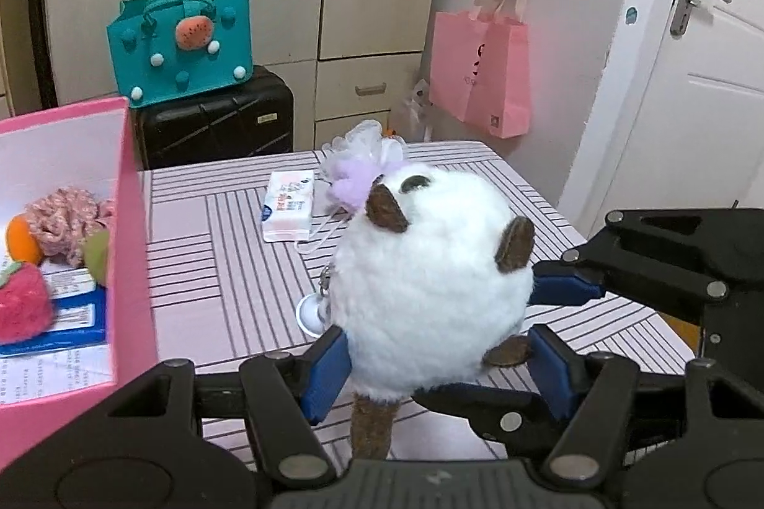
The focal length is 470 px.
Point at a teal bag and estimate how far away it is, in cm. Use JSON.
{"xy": [187, 42], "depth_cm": 74.7}
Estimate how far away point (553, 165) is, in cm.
100.6
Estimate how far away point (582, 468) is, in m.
0.057
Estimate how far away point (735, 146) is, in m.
1.218
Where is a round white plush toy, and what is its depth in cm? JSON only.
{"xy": [431, 277], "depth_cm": 13.8}
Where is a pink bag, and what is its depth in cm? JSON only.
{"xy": [480, 53], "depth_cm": 103.9}
